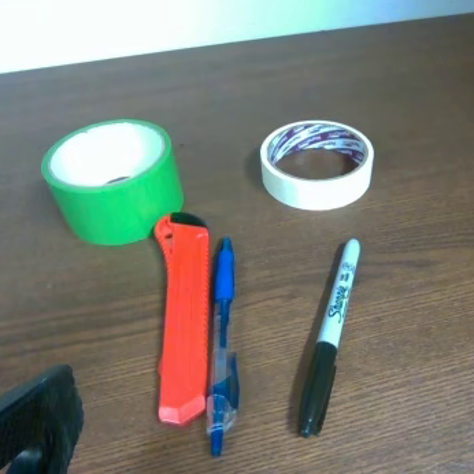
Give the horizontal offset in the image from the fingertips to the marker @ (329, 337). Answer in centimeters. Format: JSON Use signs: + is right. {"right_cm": 1.9}
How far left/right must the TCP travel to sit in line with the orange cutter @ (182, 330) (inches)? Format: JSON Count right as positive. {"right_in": -2.6}
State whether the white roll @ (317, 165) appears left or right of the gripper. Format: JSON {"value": "right"}
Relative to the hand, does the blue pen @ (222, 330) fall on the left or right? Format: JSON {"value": "left"}
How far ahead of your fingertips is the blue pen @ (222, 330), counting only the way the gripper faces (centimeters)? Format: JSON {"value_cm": 13.9}
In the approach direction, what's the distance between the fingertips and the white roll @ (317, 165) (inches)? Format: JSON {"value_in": 11.9}
